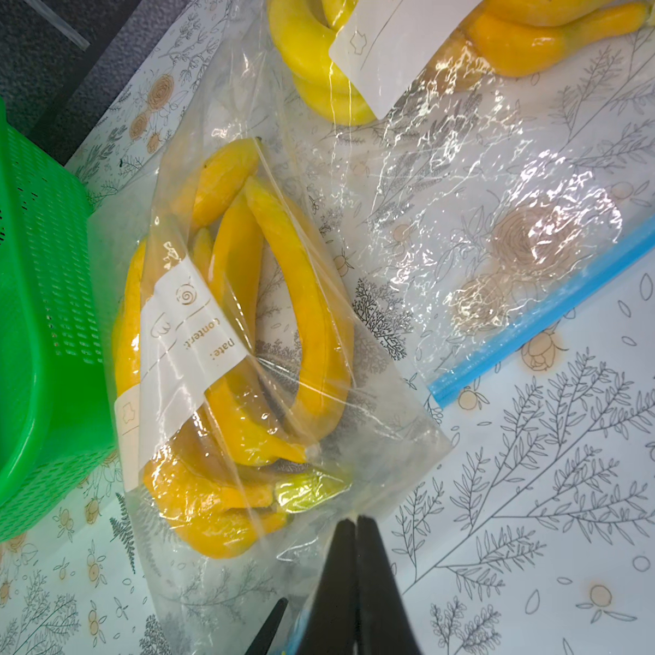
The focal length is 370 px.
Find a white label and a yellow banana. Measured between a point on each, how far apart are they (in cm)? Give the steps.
White label: at (391, 37), depth ≈ 20.2 cm
Yellow banana: at (321, 308), depth ≈ 21.5 cm
Offset in the image plane ≈ 14.4 cm
Depth offset = 21.5 - 20.2 = 1.3 cm
Total distance = sqrt(offset in the image plane^2 + depth offset^2) = sqrt(14.4^2 + 1.3^2) = 14.5 cm
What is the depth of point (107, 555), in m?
0.298
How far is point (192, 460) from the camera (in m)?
0.202
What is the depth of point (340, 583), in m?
0.072
